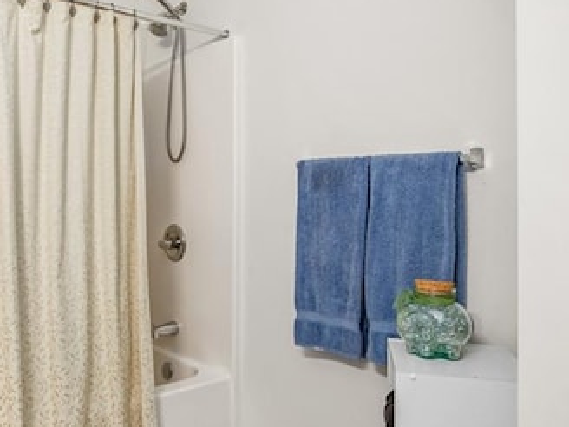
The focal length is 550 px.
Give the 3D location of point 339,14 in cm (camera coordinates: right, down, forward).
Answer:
(17, -66, 190)

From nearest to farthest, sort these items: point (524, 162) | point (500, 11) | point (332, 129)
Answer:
point (524, 162) → point (500, 11) → point (332, 129)

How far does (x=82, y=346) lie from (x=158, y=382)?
821 mm

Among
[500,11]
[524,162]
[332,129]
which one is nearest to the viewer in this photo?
[524,162]

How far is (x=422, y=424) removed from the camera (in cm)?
130

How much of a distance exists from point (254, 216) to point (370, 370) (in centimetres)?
71

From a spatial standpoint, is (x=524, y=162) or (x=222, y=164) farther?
(x=222, y=164)

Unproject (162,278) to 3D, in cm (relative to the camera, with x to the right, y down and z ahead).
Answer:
(-58, 31, 252)

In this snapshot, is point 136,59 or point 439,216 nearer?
point 439,216

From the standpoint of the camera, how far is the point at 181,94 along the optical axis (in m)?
2.41

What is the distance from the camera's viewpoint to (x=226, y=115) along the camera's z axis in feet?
7.25

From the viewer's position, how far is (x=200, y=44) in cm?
233

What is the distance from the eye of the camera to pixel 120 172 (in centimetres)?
187

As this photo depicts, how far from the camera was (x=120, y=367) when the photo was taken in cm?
180

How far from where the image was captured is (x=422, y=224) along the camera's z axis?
1634mm

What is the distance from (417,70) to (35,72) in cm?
117

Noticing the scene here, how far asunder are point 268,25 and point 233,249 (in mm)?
865

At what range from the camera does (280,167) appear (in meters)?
2.06

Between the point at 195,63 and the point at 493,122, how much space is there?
4.14 feet

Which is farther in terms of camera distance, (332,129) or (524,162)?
(332,129)

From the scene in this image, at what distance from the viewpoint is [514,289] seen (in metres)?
1.56

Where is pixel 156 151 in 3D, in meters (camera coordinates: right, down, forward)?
(-0.60, -0.29, 2.52)

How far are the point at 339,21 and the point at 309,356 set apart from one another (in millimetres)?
1140
